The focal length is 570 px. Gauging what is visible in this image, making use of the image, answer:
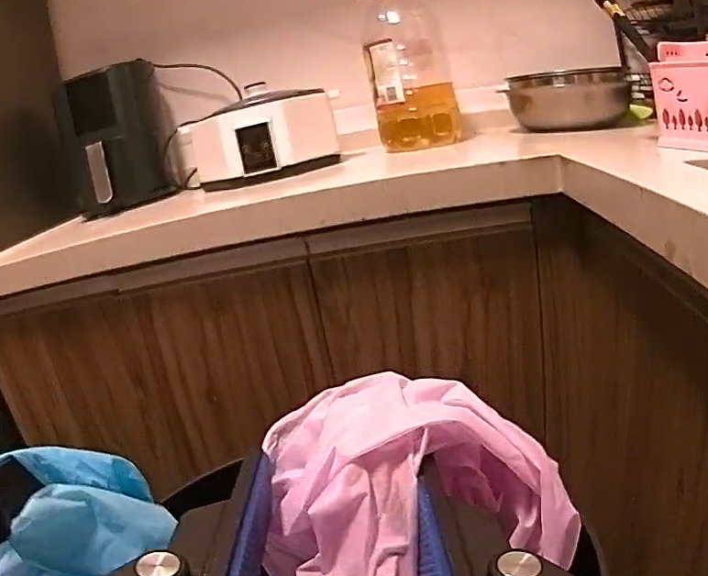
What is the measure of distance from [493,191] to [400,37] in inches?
17.40

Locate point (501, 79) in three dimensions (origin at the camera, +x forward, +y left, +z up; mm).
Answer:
(1152, -326, 465)

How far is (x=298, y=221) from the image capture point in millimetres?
701

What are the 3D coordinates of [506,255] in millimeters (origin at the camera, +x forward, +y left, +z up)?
(711, -199, 44)

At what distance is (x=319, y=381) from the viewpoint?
787 millimetres

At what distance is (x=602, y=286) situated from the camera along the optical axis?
0.630 meters

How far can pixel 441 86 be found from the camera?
3.192 ft

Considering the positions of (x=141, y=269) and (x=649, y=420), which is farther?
(x=141, y=269)

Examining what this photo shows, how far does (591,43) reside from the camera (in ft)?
3.631

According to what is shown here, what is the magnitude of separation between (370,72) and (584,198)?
0.576 meters

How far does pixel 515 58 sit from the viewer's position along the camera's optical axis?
1135mm

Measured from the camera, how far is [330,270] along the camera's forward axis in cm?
73.5

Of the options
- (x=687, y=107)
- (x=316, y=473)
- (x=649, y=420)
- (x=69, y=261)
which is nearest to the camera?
(x=316, y=473)

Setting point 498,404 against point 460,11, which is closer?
point 498,404

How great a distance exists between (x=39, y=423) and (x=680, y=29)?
142.8cm

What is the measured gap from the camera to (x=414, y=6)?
93.6 cm

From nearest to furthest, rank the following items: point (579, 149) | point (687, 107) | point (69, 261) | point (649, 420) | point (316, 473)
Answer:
point (316, 473) < point (649, 420) < point (687, 107) < point (579, 149) < point (69, 261)

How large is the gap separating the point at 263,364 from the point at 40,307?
0.377 meters

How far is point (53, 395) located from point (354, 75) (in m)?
0.889

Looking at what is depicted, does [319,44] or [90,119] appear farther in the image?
[319,44]

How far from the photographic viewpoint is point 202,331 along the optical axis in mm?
778

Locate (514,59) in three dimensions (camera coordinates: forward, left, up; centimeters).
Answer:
(113.7, -35.6, 51.2)

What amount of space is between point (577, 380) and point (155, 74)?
1.095 metres
